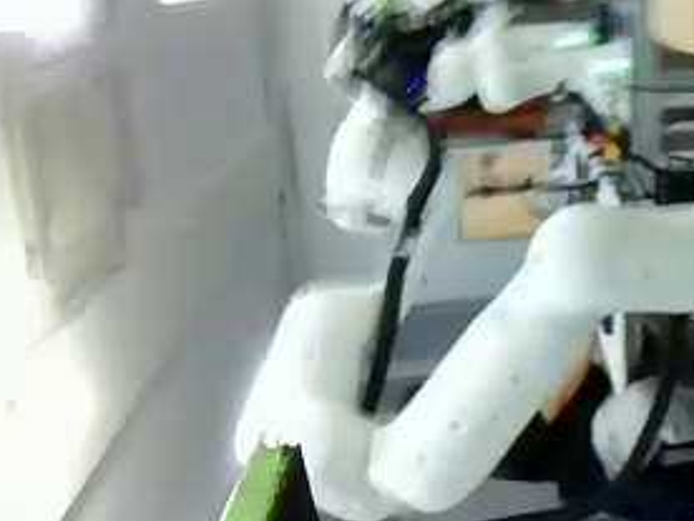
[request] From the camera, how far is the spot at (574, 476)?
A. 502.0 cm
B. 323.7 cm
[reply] B
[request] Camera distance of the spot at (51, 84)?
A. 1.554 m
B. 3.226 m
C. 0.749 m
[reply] B
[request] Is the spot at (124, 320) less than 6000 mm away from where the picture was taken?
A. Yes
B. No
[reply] A
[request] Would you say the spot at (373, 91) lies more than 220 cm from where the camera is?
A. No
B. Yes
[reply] A
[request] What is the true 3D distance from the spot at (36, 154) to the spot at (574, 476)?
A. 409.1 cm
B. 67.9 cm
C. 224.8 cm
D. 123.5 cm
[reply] C
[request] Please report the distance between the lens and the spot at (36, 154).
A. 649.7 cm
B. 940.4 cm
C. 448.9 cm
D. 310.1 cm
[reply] D
